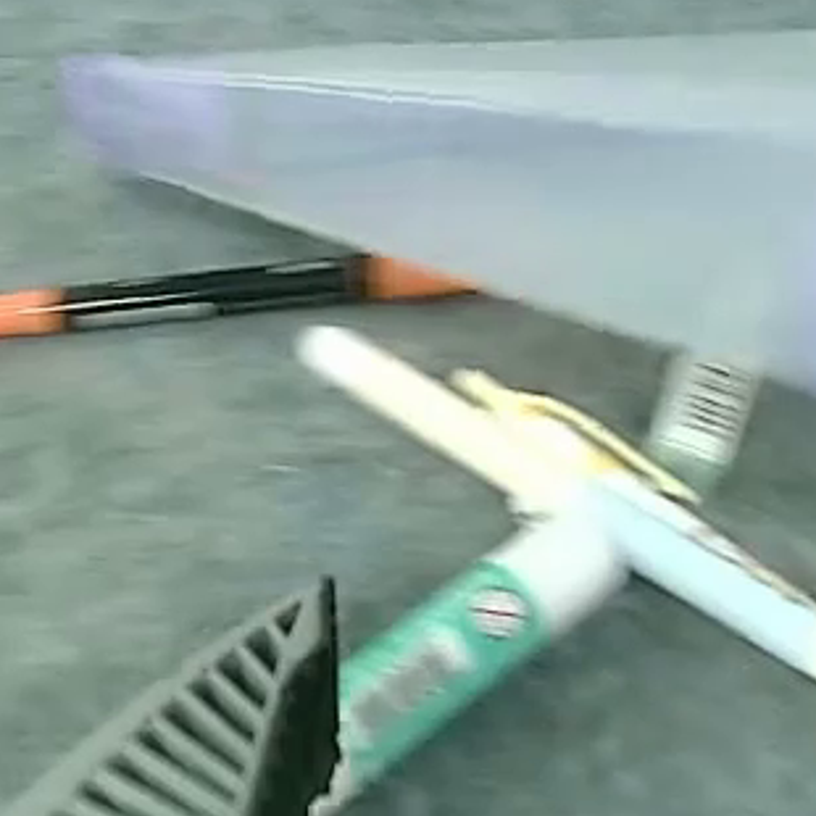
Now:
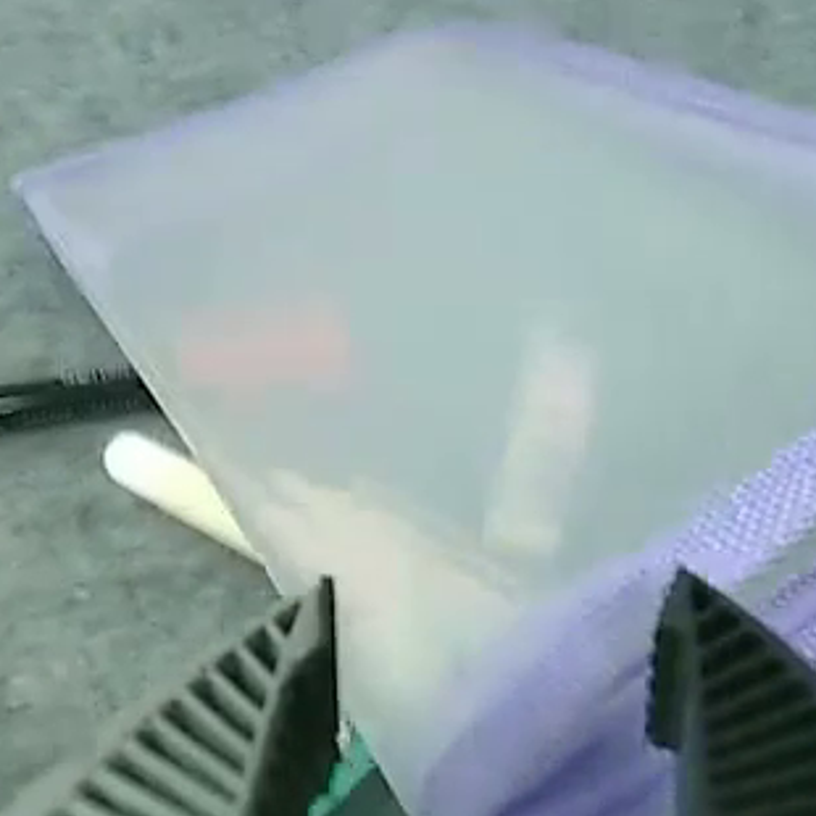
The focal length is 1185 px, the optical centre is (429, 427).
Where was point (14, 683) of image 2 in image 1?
[219, 543]
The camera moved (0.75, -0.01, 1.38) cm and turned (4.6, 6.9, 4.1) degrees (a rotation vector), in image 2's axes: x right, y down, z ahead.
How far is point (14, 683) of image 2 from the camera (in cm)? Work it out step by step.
Same point in image 1: (219, 543)
Lens distortion: small
Without the rotation = (219, 543) rotated by (-4.6, -6.9, -4.1) degrees = (77, 666)
Shift in x = 77 - 14 = 63 px
Pixels from centre = 77 - 429 = -352 px
Depth = (focal length * move right - pixels from centre * move ahead) / shift = (1185 * 0.75 - (-352) * 1.38) / 63 = (888.75 - (-485.76)) / 63 = 1374.51 / 63 = 21.8 cm
